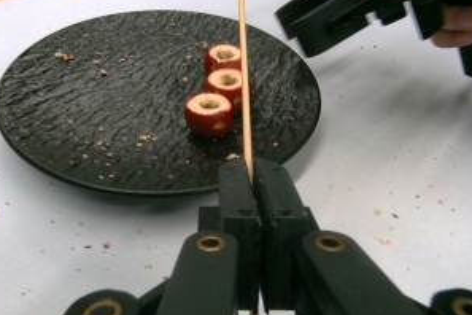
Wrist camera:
What does the fruit @ (208, 110) measure across?
1.1 inches
What's the spatial distance between the black plate @ (91, 121) and the fruit @ (208, 110)?
2.9 inches
What's the distance to the fruit @ (208, 110) from the camera position?
7.9 inches
What's the distance from my viewpoint to the black plate?
8.4 inches
